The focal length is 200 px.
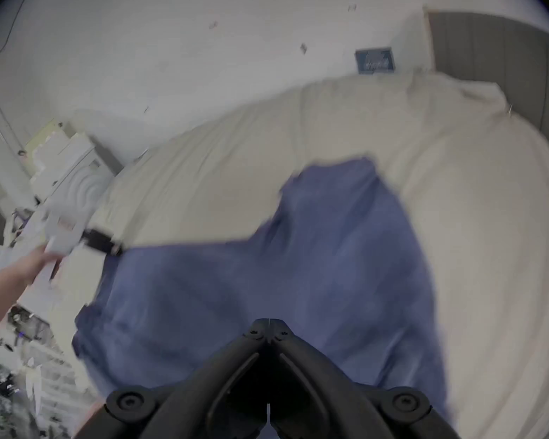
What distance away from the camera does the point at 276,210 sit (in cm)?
30.7

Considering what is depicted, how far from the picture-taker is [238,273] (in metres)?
0.257

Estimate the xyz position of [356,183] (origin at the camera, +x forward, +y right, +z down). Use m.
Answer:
(0.282, 0.123, -0.055)

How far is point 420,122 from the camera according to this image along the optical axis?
327 millimetres

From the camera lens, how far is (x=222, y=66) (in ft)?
2.572

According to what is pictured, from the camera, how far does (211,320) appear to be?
0.223 metres

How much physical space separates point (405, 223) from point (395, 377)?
0.545ft

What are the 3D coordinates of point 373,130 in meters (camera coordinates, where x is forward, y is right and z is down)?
(0.364, 0.208, -0.190)

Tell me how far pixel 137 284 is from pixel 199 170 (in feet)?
1.131

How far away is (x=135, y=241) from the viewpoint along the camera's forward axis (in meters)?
0.411

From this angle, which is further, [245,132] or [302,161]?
[245,132]

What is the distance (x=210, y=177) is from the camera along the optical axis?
0.468 m

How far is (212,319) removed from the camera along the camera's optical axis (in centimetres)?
22.4

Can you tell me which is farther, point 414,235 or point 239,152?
point 239,152

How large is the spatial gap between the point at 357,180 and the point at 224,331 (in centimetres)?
28.0

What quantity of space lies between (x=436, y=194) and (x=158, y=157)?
1.098 meters

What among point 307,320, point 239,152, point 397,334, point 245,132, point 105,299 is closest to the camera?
point 397,334

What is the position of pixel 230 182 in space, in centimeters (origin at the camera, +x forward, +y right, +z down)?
(41.5, -9.4, -8.0)

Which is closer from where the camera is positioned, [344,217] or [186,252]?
[344,217]

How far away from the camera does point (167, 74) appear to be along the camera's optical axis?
0.810 m

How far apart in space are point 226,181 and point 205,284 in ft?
0.778

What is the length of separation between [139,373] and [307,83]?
1127 millimetres

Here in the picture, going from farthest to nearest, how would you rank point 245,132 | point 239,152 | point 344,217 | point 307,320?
point 245,132 > point 239,152 > point 344,217 > point 307,320
